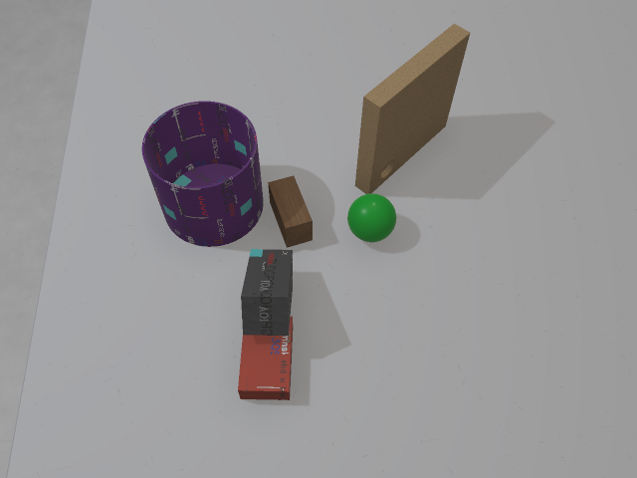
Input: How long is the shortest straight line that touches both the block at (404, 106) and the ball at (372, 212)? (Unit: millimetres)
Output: 24
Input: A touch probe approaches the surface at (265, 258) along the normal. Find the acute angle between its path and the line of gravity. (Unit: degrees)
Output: 29
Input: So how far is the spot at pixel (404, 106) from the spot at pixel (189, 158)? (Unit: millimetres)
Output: 272
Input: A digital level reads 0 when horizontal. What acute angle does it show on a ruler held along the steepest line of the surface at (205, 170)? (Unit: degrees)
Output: 1
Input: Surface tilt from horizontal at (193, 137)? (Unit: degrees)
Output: 90
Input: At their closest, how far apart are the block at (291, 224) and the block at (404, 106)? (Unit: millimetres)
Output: 77
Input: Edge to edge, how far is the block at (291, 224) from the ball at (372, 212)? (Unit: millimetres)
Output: 42
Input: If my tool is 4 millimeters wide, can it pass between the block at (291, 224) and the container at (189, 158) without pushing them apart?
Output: yes
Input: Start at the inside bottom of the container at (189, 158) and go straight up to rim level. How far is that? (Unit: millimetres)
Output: 109
